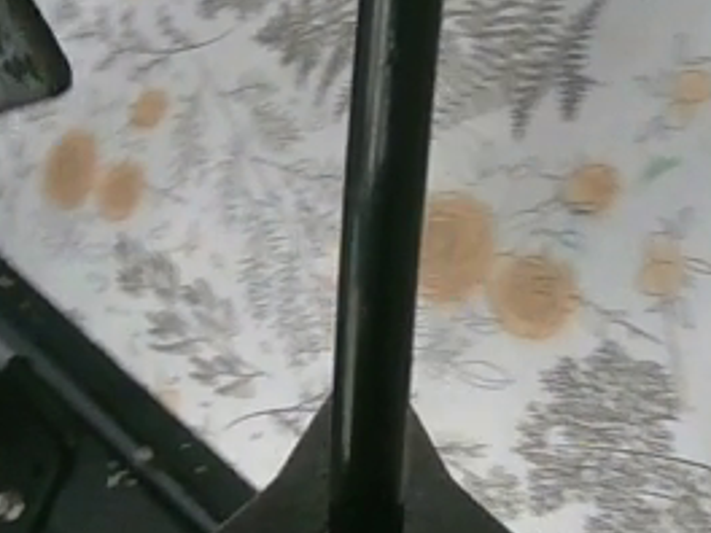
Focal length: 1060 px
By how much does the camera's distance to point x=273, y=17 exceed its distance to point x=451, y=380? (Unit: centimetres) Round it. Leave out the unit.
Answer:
9
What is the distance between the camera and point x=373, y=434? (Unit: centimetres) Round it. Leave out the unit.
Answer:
11
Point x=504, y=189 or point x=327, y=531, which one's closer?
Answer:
point x=327, y=531
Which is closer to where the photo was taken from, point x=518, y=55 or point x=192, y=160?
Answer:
point x=518, y=55
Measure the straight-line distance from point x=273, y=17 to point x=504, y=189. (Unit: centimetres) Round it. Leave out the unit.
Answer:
14
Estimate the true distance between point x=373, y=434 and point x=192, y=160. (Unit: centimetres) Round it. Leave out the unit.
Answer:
36
